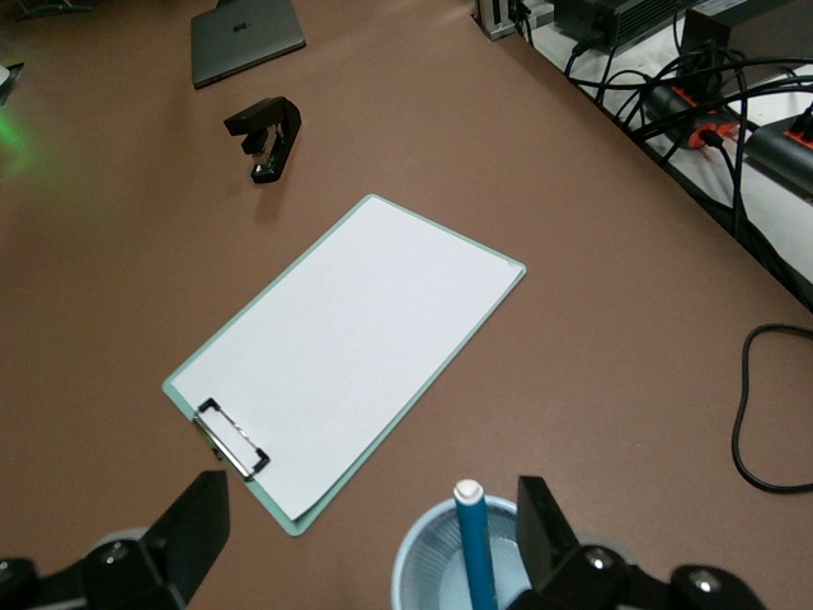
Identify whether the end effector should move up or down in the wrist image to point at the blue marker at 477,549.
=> Down.
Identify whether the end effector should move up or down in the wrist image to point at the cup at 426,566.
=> Down.
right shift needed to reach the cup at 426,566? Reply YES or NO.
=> YES.
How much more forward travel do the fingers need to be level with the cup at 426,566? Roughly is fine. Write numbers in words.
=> Eleven centimetres.
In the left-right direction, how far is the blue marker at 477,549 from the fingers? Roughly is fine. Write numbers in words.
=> Right five centimetres.
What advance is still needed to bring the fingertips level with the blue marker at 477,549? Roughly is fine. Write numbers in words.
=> Eight centimetres.
